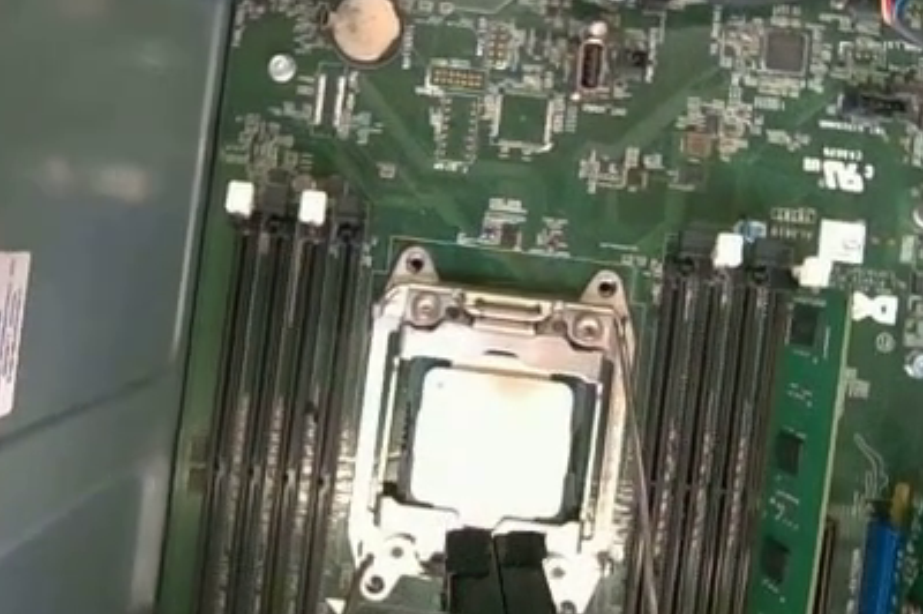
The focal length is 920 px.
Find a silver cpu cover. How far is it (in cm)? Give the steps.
Pixel: (497, 391)
Opposite edges: (360, 420), (622, 442)
Apparent span = √((622 - 360)² + (442 - 420)²) = 263 px
True span ≈ 7.6 cm
Depth = focal length · true span / apparent span = 920 · 7.6 / 263 = 26.6 cm
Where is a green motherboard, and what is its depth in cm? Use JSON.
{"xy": [548, 125], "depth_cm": 26.8}
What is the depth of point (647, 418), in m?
0.263
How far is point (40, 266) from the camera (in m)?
0.172
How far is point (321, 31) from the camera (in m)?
0.267
